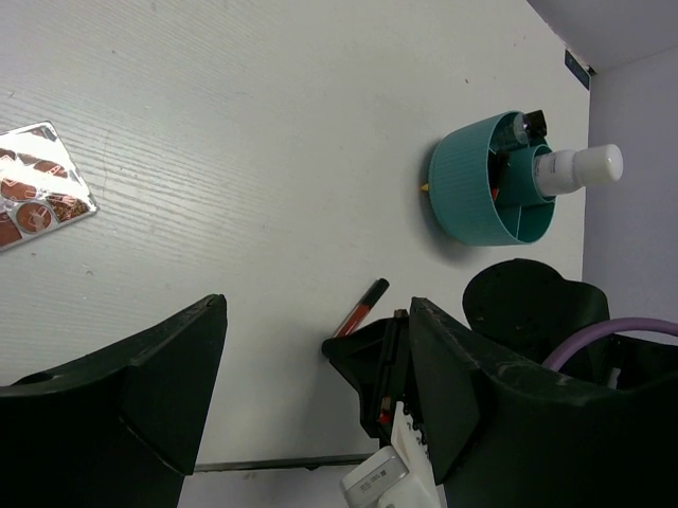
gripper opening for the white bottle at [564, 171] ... 0.04 metres
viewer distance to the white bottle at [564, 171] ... 0.40 metres
